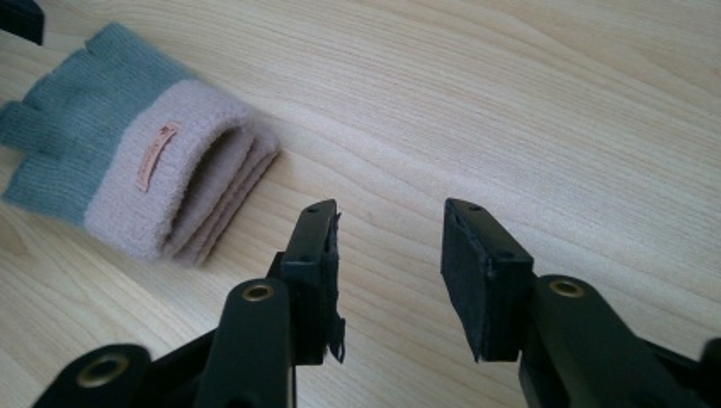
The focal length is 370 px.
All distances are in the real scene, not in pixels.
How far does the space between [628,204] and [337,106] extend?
144mm

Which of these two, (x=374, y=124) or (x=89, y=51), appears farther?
(x=89, y=51)

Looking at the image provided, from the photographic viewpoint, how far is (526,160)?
17.2 centimetres

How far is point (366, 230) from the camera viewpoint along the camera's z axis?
6.78 inches

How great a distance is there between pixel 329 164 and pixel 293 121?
3.3cm

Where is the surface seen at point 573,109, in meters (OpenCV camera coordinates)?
(0.104, -0.046, 0.177)

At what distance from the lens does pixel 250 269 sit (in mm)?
174

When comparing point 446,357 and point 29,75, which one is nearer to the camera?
point 446,357

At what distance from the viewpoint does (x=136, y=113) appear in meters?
0.179

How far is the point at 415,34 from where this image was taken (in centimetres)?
20.5

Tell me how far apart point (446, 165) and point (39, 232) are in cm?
21.8

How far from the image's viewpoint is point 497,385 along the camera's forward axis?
0.144m

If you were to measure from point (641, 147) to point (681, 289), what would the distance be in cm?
6.4

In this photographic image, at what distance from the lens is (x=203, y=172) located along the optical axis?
15.9cm

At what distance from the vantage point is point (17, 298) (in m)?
0.186

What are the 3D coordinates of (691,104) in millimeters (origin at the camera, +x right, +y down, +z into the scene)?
(152, -46, 168)

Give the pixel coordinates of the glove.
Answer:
(128, 179)

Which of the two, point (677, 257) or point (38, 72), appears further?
point (38, 72)
